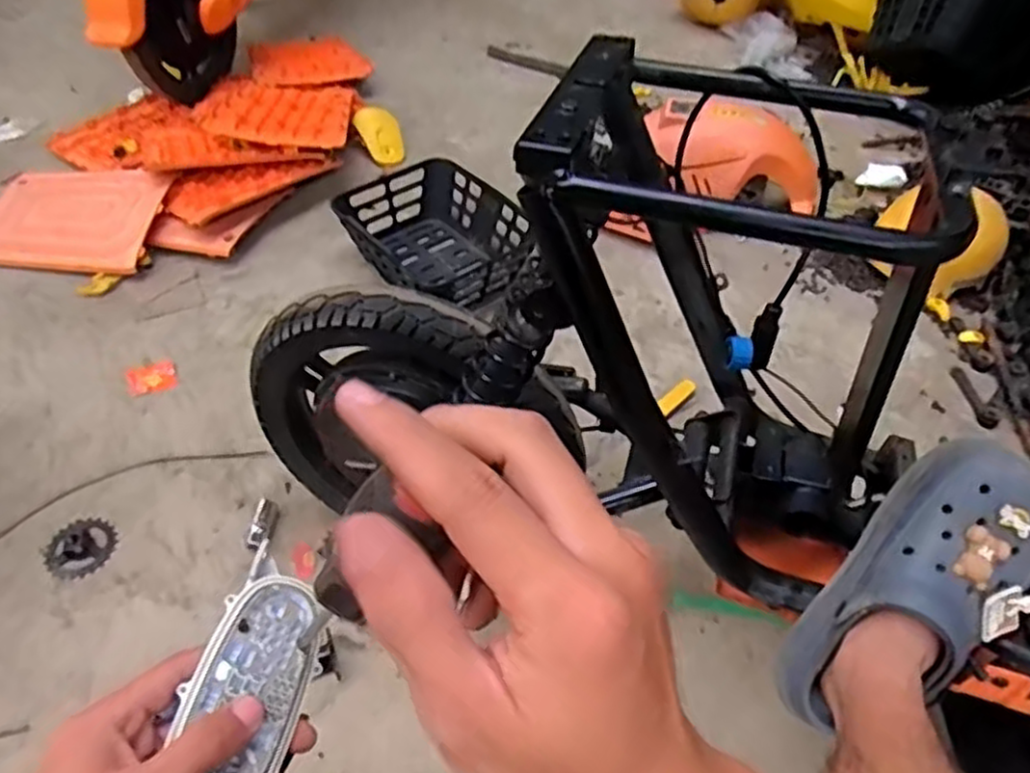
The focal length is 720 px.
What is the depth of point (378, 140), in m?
1.58
